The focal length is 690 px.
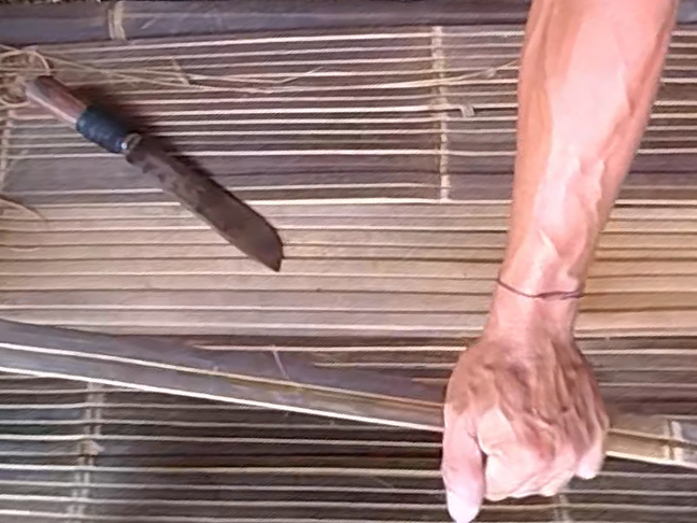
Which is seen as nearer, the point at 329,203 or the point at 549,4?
the point at 549,4

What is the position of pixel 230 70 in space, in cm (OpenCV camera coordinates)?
(-13.2, -21.5, 76.8)

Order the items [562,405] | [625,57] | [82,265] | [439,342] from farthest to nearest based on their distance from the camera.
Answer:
[82,265] > [439,342] > [562,405] > [625,57]

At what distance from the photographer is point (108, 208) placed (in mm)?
728

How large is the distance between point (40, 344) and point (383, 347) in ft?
1.092

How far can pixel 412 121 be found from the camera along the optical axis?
0.731 m

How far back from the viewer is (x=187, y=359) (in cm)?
40.4

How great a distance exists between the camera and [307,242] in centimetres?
69.1

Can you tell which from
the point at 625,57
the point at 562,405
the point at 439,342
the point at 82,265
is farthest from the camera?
the point at 82,265

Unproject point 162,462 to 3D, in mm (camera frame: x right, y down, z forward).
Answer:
(-168, 180, 647)

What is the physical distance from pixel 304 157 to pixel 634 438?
0.423 meters

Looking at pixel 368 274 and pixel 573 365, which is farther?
pixel 368 274

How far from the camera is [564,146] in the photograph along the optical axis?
1.181 ft

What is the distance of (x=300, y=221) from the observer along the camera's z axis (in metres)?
0.700

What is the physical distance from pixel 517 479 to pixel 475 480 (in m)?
0.024

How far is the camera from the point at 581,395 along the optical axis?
16.09 inches

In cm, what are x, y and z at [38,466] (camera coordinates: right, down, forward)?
(-28.5, 18.7, 65.7)

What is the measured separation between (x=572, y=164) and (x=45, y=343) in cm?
30.4

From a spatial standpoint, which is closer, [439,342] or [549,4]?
[549,4]

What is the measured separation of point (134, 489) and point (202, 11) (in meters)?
0.518

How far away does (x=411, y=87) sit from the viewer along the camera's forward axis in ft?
2.445

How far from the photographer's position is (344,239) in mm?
691

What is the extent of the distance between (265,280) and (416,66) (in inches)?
11.43
